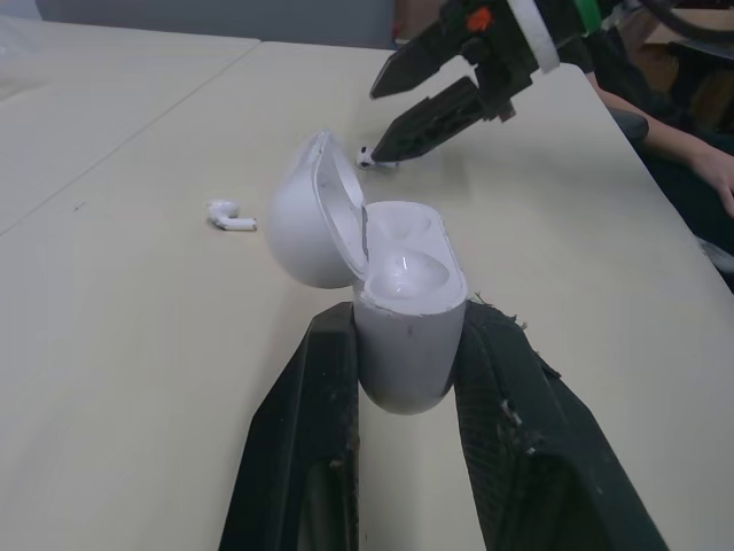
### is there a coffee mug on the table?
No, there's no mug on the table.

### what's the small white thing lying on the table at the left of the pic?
a white earbud

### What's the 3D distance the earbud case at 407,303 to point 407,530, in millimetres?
About 88 mm apart.

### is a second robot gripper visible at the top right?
Yes, there's another dark gripper reaching in at the top right.

